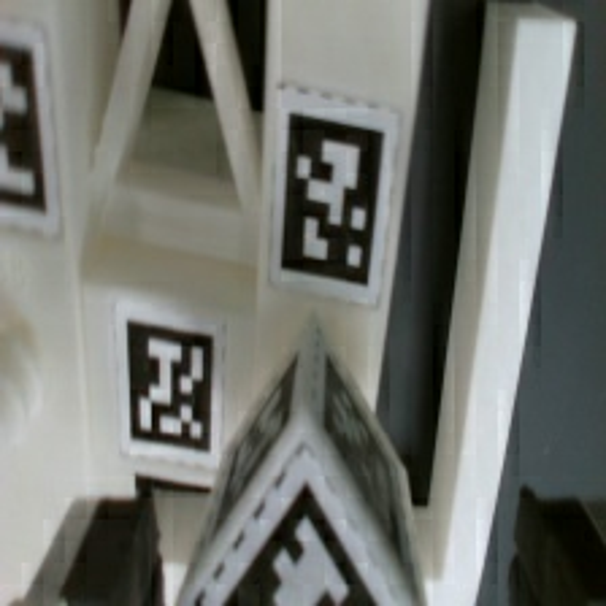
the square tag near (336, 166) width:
23 millimeters
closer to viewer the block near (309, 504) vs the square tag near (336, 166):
the block
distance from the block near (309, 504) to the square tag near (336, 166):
40 millimeters
